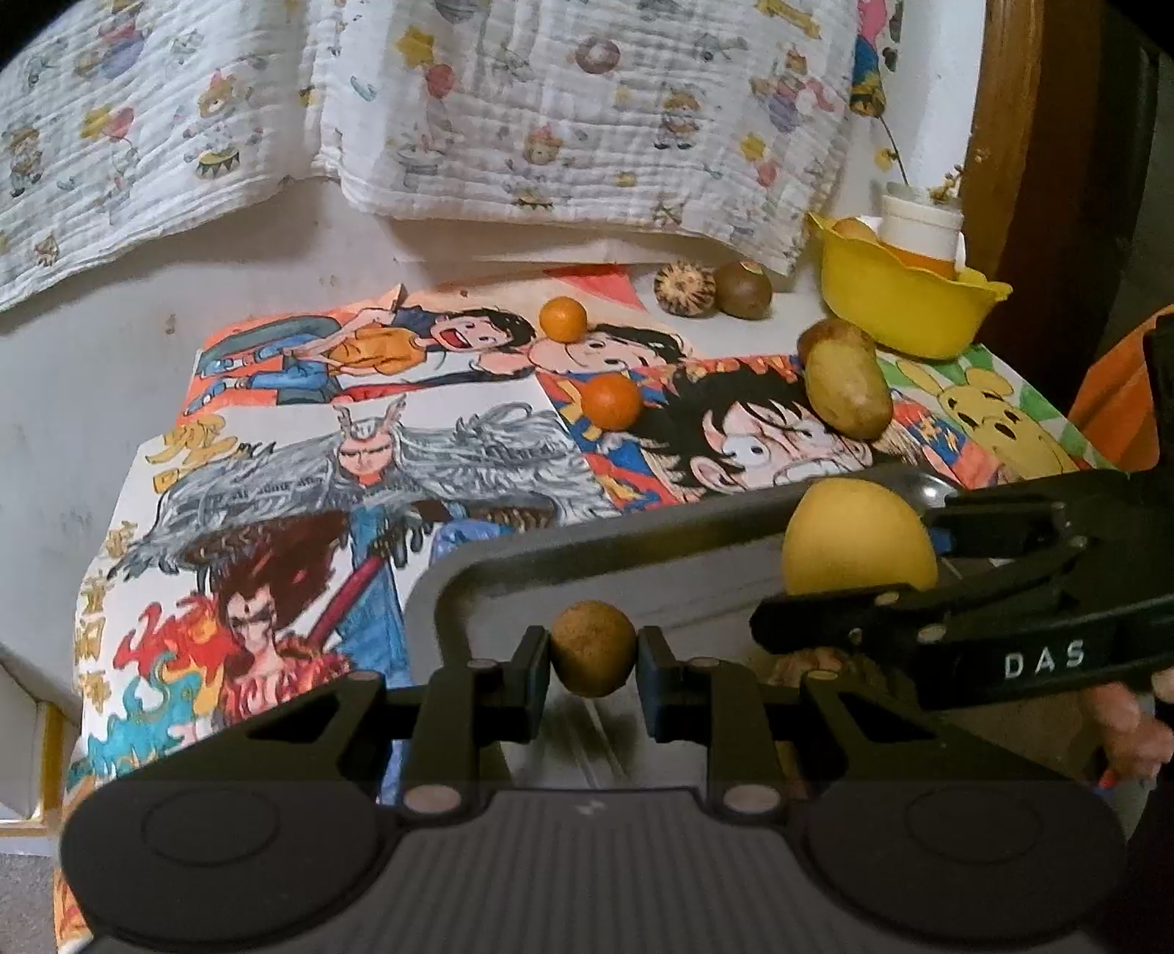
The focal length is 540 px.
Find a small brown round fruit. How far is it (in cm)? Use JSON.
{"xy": [593, 648], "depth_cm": 13.8}
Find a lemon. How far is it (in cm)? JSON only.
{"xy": [857, 547], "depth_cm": 15.2}
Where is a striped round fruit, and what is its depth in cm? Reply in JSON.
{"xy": [679, 290], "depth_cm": 42.9}
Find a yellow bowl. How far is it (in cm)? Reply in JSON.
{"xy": [899, 312], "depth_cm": 40.8}
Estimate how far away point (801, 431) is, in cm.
31.8
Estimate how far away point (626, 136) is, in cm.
36.1
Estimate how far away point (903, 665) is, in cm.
10.8
